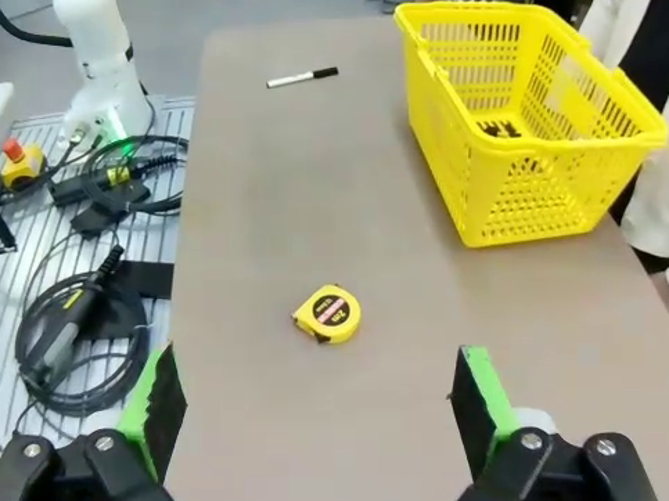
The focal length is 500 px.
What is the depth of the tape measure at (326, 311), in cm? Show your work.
True size ~ 6.1 cm
Opposite edges: (311, 296), (351, 336)
Size in pixels = sqrt((351 - 311)**2 + (336 - 296)**2) = 57 px
Depth = focal length * true size / size in pixels = 500 * 6.1 / 57 = 53.5 cm
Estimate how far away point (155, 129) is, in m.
1.049
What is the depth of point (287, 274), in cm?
58.0
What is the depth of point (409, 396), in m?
0.464
